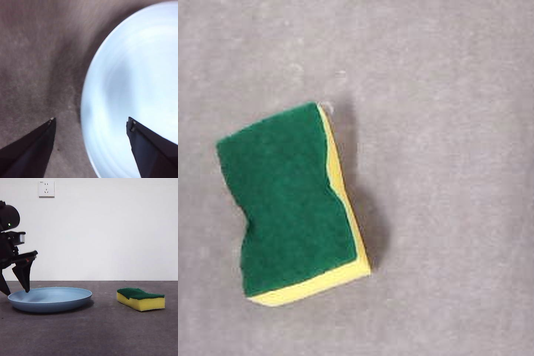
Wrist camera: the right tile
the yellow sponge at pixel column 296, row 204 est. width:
5.9 centimetres
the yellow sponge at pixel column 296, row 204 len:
10.4 centimetres
